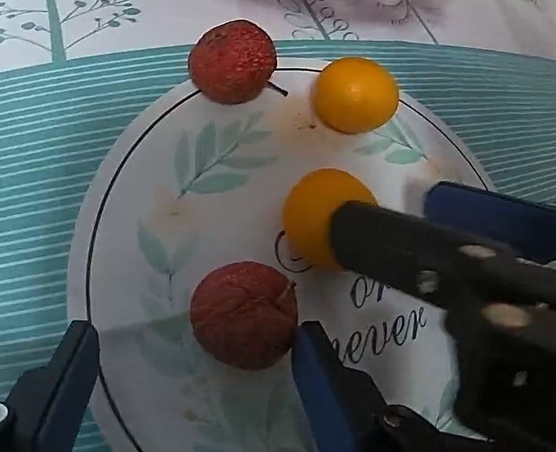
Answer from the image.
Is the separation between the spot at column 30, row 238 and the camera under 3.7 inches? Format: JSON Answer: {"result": false}
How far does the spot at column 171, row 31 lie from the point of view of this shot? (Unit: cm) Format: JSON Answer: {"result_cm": 17.5}
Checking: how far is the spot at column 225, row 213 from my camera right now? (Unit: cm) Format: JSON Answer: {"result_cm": 15.3}
